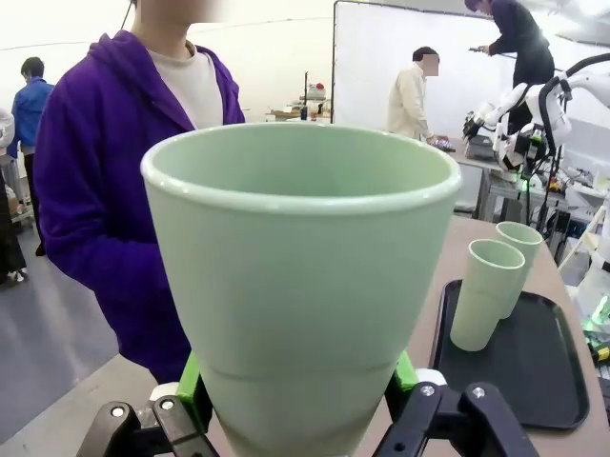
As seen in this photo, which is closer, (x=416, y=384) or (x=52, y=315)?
(x=416, y=384)

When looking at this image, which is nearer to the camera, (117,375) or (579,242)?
(117,375)

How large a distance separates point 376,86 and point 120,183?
3.229m

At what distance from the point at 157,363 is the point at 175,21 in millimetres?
607

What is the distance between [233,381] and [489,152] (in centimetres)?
240.9

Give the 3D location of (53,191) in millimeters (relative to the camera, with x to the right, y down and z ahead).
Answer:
(-373, -64, 427)

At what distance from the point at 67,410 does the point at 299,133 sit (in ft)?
5.573

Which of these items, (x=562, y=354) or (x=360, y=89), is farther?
(x=360, y=89)

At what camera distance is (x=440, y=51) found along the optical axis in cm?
286.8

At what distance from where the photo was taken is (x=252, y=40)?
4.882m

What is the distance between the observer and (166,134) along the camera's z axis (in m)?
0.499

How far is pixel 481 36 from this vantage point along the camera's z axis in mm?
2676

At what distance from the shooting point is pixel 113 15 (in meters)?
3.820

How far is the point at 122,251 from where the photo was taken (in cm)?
49.6

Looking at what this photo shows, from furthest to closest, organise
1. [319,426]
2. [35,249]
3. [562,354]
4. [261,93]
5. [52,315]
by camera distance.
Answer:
[261,93] > [35,249] > [52,315] > [562,354] > [319,426]

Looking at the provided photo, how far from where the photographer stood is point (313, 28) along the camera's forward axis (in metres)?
4.475

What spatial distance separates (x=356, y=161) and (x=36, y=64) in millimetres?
2938

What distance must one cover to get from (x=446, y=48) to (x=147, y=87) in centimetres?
331.1

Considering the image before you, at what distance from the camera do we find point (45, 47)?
3.253 metres

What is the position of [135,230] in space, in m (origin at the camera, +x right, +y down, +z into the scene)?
(-0.268, -0.006, 0.520)

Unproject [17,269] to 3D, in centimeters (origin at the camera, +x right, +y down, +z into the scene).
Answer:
(-214.3, 27.0, 198.5)

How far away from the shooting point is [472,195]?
304.2 centimetres

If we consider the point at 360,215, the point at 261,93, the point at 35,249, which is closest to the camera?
the point at 360,215
